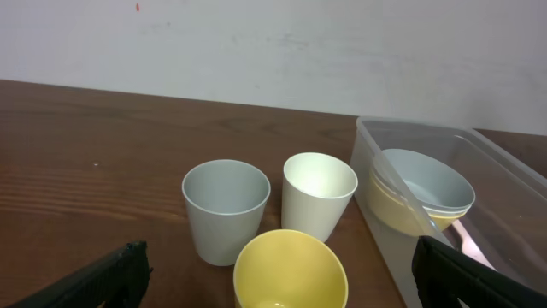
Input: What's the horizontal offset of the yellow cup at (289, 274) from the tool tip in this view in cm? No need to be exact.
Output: Right 1 cm
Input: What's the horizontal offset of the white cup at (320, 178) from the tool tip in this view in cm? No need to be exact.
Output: Right 5 cm
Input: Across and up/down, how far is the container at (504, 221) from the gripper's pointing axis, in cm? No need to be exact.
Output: Right 28 cm / down 15 cm
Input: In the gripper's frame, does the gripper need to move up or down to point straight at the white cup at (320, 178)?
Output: Down
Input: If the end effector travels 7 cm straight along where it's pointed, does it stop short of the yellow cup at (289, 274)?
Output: Yep
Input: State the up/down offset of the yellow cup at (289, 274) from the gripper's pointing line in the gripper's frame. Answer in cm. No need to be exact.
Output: Down 11 cm
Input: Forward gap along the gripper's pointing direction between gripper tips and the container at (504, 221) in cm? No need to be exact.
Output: Approx. 20 cm
